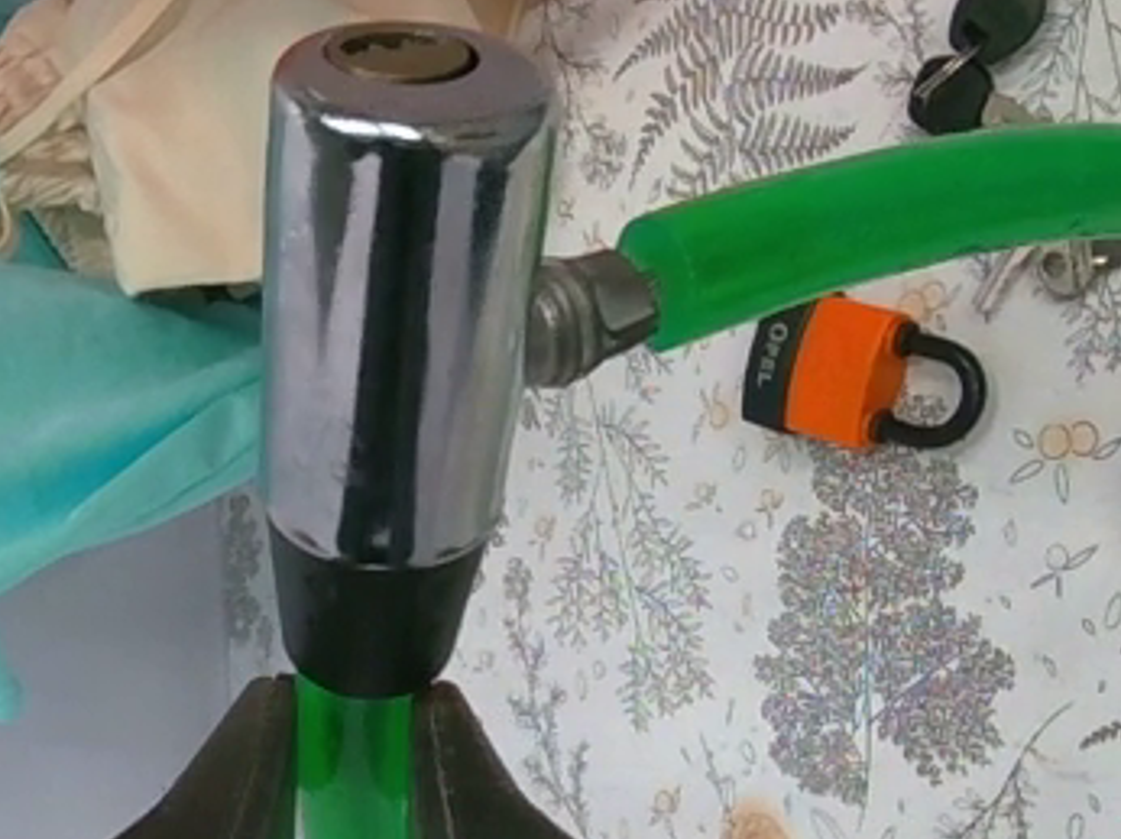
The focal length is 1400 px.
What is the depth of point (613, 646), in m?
0.514
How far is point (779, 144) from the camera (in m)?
0.453
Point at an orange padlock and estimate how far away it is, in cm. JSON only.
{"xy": [821, 383], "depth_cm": 41.5}
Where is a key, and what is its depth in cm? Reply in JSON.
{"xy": [1002, 1], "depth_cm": 37.7}
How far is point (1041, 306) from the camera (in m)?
0.379
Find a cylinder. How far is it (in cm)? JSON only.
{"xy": [413, 105], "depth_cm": 9.8}
